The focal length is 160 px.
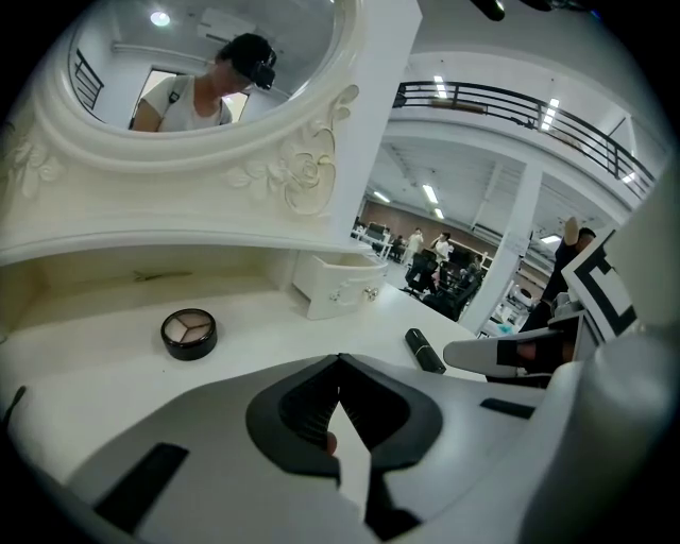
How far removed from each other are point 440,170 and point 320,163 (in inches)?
152.22

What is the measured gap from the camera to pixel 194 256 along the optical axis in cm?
18.8

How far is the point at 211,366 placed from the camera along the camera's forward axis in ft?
0.327

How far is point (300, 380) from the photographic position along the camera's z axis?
71 millimetres

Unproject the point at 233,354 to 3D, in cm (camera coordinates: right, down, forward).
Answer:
(-9.3, 7.1, 11.8)

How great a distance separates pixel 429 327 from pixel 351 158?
43.4 cm

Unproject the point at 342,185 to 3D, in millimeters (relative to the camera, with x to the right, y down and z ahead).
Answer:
(9, -231, 389)

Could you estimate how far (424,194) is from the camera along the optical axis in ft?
12.198

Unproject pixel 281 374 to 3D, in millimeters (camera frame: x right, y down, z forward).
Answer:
(-31, 54, 75)

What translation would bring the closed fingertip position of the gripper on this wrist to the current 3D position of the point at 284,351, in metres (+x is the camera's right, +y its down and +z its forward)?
(-0.061, 0.021, 0.032)

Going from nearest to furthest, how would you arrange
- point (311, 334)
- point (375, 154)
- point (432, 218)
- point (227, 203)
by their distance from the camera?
point (311, 334) < point (227, 203) < point (375, 154) < point (432, 218)

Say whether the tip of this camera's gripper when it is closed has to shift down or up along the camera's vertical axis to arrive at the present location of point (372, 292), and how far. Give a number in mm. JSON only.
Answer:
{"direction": "up", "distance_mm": 25}

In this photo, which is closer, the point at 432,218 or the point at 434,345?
the point at 434,345

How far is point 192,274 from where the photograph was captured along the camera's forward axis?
19.1cm

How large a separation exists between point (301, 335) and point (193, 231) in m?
0.147

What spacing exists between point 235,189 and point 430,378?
0.989ft

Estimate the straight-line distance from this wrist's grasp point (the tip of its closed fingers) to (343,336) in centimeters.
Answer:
8.3

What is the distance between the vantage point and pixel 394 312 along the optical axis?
11.32 inches

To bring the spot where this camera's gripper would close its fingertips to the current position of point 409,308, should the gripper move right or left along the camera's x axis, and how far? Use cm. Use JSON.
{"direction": "right", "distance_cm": 14.3}

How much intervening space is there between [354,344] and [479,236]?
559.9cm

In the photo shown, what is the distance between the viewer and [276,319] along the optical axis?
7.08 inches

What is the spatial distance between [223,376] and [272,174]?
277 millimetres

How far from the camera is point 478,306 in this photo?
5.619 ft

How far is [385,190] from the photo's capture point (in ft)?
13.736

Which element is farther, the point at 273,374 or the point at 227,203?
the point at 227,203

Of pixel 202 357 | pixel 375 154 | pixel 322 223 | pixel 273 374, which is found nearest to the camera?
pixel 273 374

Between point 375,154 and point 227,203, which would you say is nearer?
point 227,203
